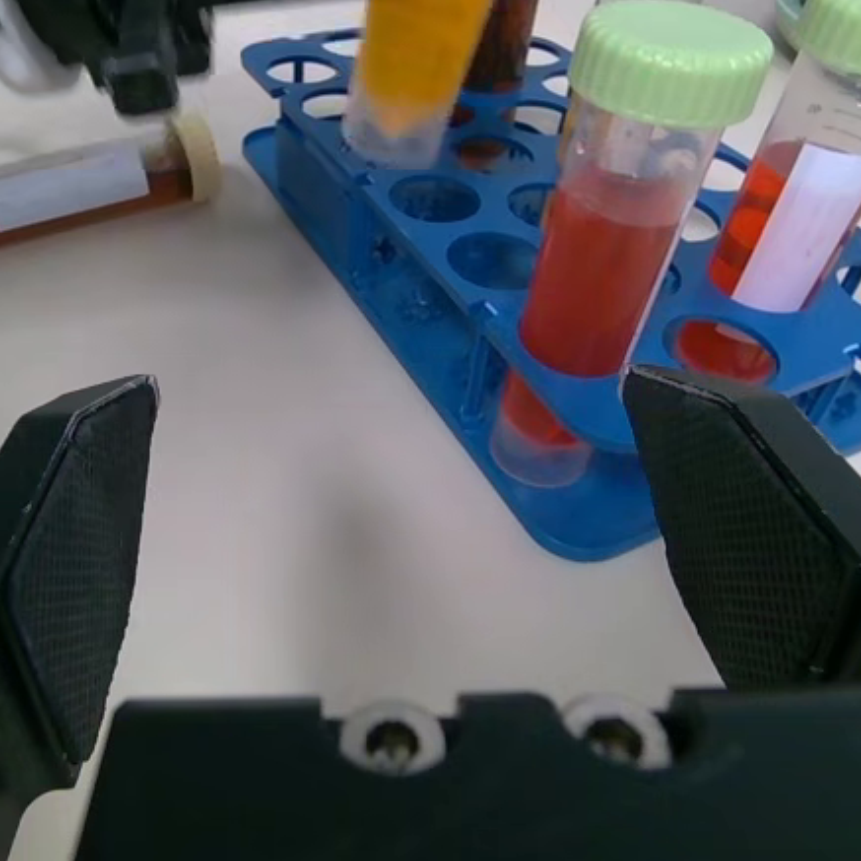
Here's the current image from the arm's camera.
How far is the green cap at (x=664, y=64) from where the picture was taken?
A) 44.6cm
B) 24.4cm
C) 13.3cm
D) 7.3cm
C)
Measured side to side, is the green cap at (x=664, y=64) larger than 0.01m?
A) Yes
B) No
A)
